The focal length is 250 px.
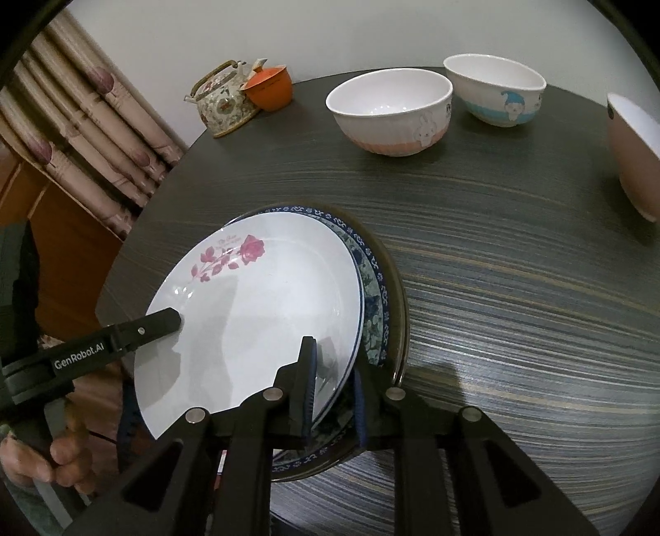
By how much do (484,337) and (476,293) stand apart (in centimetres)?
2.7

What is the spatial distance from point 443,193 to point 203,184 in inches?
12.37

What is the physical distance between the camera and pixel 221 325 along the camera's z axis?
172 mm

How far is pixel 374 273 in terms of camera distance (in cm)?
13.5

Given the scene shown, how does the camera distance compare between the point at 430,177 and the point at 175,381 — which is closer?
the point at 175,381

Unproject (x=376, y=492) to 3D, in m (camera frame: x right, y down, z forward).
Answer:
(0.026, 0.118, 0.103)

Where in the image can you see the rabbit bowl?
(390, 111)

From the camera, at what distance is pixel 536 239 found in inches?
5.10

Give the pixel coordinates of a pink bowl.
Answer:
[635,156]

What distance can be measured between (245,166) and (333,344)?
0.274 metres

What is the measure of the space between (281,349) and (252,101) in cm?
41.0

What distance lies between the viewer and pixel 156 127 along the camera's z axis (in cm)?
61.1

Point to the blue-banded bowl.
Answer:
[497,88]

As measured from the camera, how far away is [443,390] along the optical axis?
11.8 cm

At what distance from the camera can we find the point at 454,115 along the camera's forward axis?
21.0 cm

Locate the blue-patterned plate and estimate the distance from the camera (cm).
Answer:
[373, 305], 12.6 cm

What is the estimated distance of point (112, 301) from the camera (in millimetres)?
297

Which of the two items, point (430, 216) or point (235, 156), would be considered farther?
point (235, 156)

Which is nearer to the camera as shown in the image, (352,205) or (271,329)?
(271,329)

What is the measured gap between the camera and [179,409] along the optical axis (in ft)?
0.451

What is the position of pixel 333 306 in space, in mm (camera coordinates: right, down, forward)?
(2, 13, 131)

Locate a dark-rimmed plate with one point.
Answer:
[402,313]
